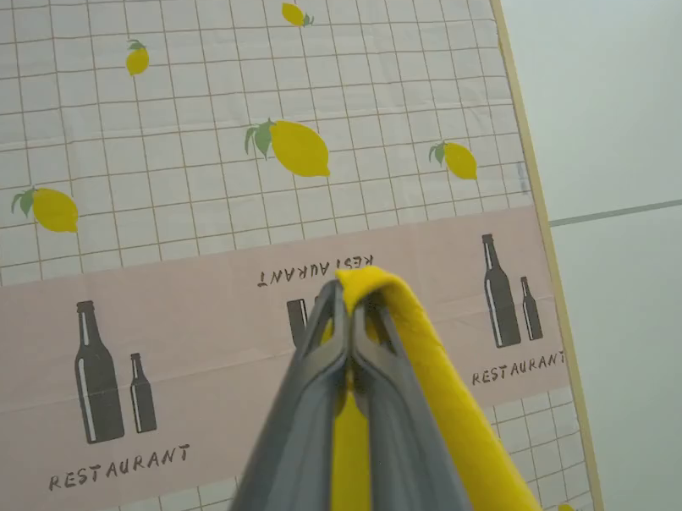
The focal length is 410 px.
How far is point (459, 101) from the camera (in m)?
0.68
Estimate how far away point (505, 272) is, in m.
0.67
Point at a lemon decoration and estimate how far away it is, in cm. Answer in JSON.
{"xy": [51, 203], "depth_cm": 52.1}
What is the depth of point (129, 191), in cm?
54.5
